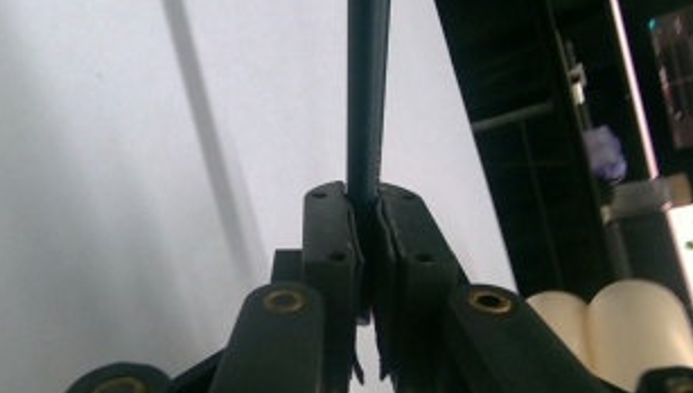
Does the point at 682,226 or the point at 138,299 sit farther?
the point at 682,226

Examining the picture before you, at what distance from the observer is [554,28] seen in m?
1.055

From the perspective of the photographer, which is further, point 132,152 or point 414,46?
point 414,46

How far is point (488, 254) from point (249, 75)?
26.1 cm

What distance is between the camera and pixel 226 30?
0.492 ft

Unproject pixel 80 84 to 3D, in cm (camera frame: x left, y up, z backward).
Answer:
(5.6, 2.3, -10.1)

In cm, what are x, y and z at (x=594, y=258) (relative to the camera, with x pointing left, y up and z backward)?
(-53.4, -13.5, -108.3)

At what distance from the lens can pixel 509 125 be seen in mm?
1599

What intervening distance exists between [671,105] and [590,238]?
633 millimetres

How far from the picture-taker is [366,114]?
0.260ft

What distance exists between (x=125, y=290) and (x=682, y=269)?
5.568ft

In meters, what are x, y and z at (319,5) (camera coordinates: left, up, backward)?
(0.012, 0.081, -0.212)

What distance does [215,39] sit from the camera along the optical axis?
0.144m

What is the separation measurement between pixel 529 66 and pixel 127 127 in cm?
178.9

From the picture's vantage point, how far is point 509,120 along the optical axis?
1.584 meters

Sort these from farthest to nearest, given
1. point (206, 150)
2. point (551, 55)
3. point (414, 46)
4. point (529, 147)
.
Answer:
1. point (529, 147)
2. point (551, 55)
3. point (414, 46)
4. point (206, 150)

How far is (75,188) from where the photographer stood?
94mm

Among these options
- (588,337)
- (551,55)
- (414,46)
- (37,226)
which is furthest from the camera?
(551,55)

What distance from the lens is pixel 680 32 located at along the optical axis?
4.585 feet

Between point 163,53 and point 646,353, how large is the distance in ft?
0.604

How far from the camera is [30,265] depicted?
8.3cm

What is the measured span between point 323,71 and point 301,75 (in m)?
0.020

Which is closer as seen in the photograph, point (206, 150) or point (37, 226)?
point (37, 226)
